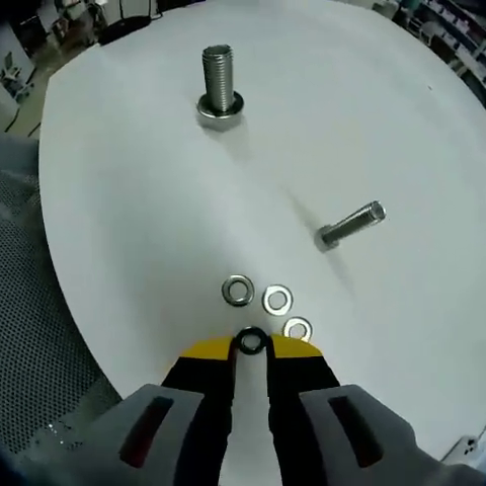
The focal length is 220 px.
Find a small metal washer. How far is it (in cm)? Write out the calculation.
Position in the image: (237, 278)
Endpoints: (222, 290), (253, 290)
Apparent size = 253 - 222 = 31 px
True size ~ 1.9 cm
Distance = focal length * true size / apparent size = 220 * 1.9 / 31 = 13.5 cm
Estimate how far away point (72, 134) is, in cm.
15.5
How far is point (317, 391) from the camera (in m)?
0.056
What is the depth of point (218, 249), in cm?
13.4
